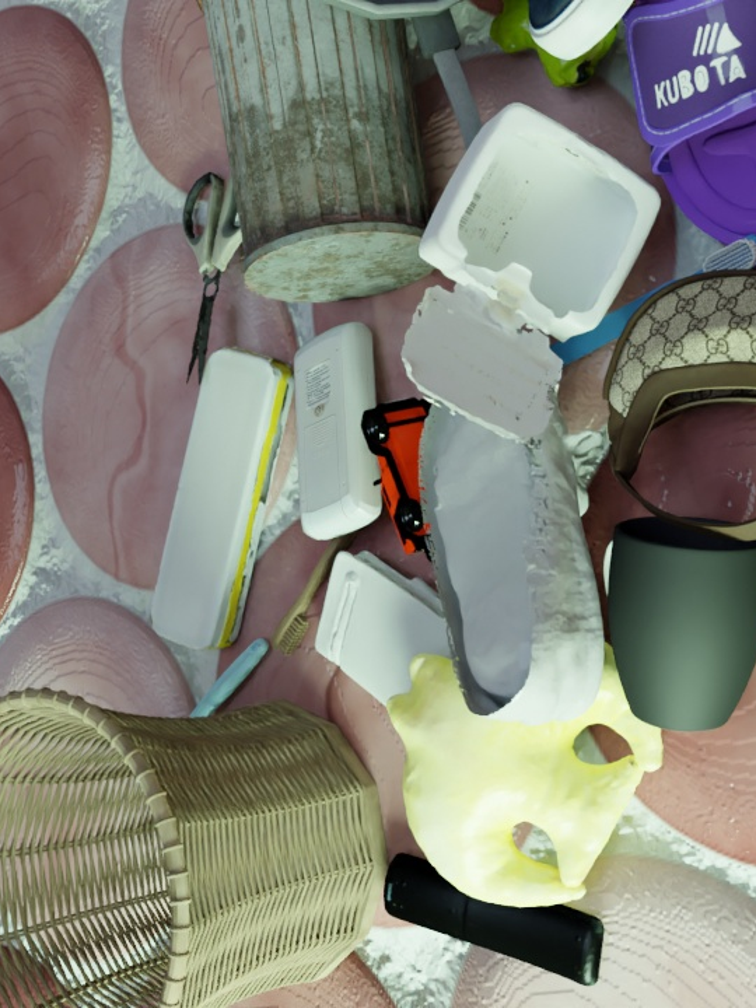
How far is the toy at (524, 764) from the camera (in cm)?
73.5
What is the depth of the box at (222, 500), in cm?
88.9
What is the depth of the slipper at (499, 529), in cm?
71.2
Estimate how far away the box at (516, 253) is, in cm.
69.8
